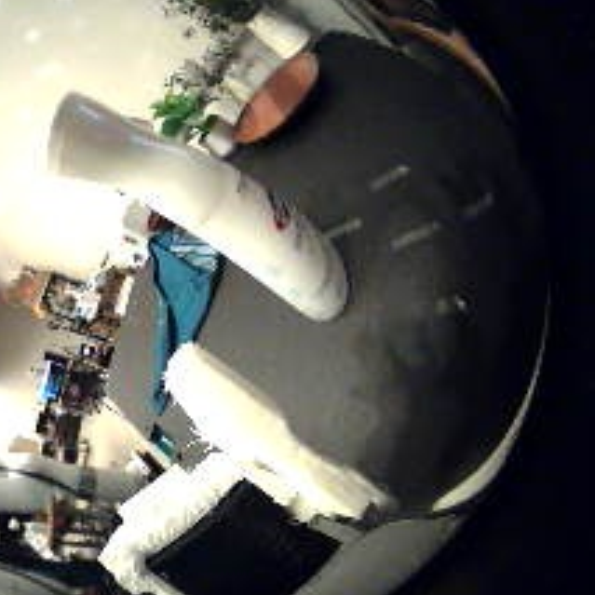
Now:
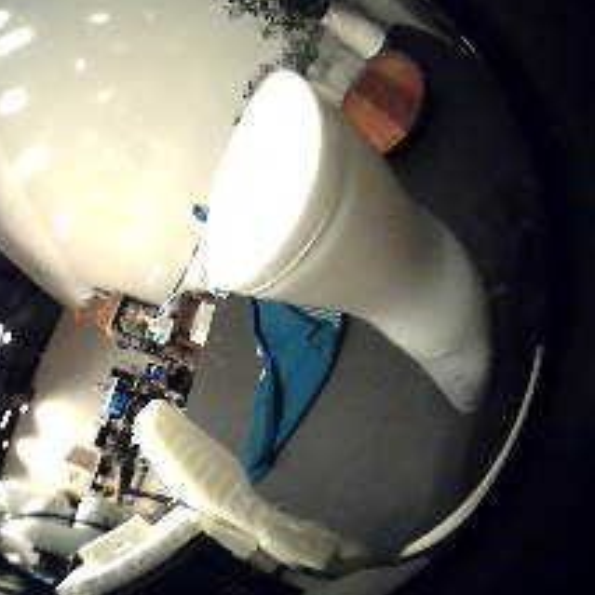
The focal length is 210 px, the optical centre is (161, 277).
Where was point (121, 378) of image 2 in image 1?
[55, 361]
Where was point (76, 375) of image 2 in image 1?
[8, 362]
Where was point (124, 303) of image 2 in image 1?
[52, 281]
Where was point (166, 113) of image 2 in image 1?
[99, 93]
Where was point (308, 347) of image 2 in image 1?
[193, 288]
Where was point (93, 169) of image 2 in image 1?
[26, 141]
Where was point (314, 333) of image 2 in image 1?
[196, 277]
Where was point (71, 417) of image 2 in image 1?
[7, 406]
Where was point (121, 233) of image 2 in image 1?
[49, 207]
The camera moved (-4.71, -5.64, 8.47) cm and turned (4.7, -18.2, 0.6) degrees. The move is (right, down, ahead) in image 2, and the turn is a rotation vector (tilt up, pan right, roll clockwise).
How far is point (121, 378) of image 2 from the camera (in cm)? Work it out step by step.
Match in image 1: (55, 361)
Lens distortion: too large to triangulate
Estimated depth: about 505.6 cm
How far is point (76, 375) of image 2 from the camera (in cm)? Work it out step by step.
Match in image 1: (8, 362)
Lens distortion: too large to triangulate
Estimated depth: about 532.6 cm
